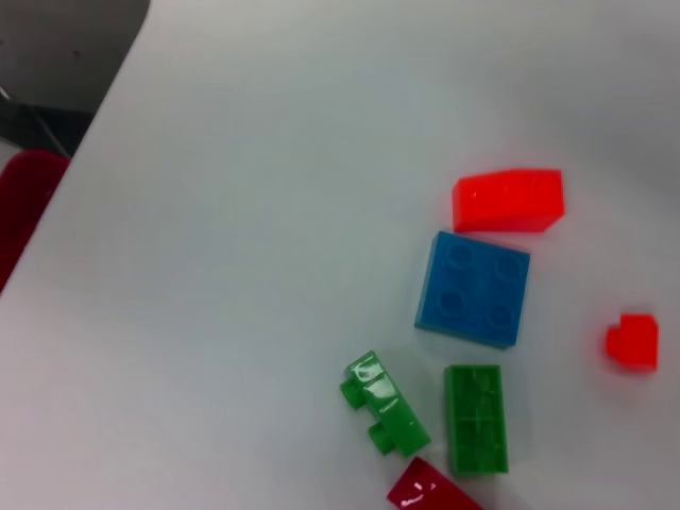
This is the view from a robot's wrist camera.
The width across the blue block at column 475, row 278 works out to three centimetres.
